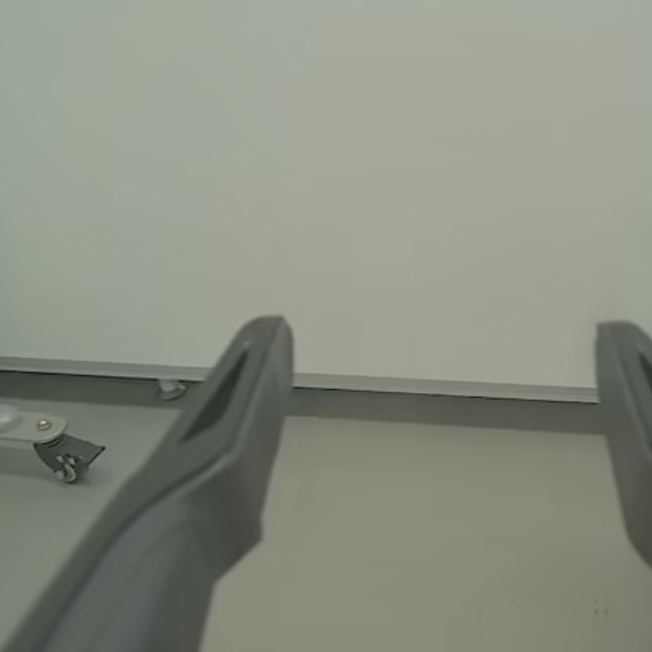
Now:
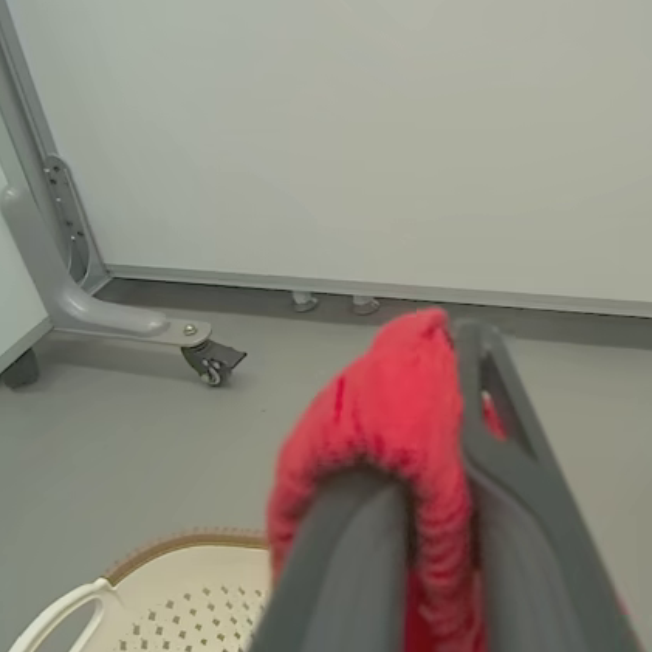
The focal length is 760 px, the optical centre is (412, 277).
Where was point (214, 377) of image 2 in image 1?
[69, 473]
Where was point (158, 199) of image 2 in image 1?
[14, 286]
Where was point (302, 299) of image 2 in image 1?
[169, 387]
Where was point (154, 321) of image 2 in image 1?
[4, 415]
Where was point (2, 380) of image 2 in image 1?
out of view
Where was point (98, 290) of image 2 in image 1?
out of view
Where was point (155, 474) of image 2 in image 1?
out of view
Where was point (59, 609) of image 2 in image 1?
out of view
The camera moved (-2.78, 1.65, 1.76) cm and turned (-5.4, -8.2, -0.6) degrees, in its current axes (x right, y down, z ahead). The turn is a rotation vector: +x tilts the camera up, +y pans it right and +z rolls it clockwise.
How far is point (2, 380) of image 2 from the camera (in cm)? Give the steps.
Same point in image 1: out of view, so can't triangulate
Estimated depth ~ 95.9 cm
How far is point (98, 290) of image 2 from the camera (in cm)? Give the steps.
Same point in image 1: out of view, so can't triangulate
Estimated depth ~ 107.5 cm
